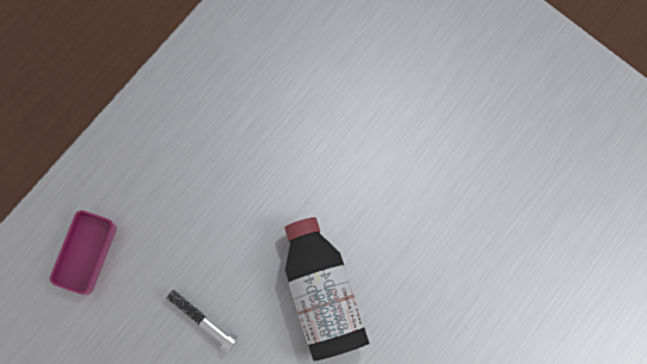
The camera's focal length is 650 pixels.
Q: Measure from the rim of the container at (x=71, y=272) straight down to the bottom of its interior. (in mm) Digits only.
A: 13
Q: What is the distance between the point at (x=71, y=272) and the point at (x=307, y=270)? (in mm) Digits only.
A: 215
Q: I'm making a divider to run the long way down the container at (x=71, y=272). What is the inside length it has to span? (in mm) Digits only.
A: 67
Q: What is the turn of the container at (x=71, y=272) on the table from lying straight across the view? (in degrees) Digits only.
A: 72
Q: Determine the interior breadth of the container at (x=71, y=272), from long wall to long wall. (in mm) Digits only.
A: 32
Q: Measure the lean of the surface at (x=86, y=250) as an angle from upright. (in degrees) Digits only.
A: 90
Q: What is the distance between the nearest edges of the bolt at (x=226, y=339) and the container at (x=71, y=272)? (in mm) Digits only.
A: 65
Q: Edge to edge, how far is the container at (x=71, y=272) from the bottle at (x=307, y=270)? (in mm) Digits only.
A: 152
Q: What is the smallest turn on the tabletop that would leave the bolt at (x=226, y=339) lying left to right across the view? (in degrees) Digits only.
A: 38
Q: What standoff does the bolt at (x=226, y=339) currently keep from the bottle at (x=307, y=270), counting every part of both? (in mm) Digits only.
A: 57
